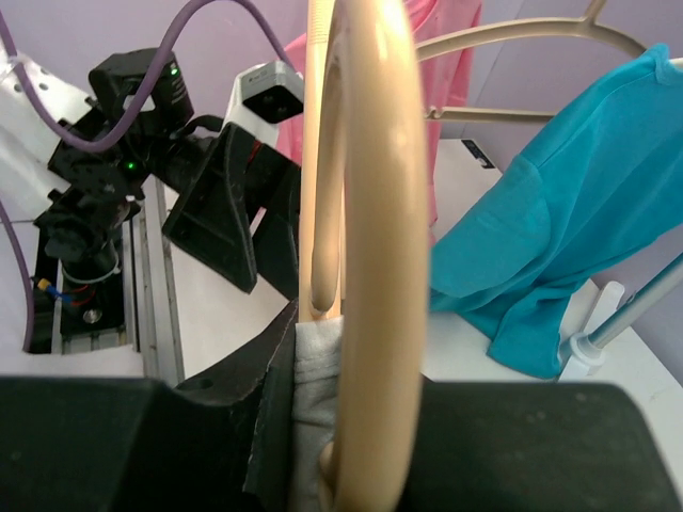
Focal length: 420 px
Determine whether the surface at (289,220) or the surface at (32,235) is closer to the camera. the surface at (289,220)
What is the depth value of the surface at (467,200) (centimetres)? 83.7 cm
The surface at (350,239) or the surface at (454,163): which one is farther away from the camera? the surface at (454,163)
